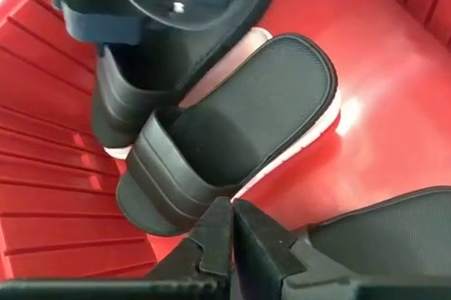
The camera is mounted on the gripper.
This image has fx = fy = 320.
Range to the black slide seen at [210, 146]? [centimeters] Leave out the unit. 29.3
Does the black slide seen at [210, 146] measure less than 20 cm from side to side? Yes.
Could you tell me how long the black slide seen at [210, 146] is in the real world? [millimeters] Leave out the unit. 239
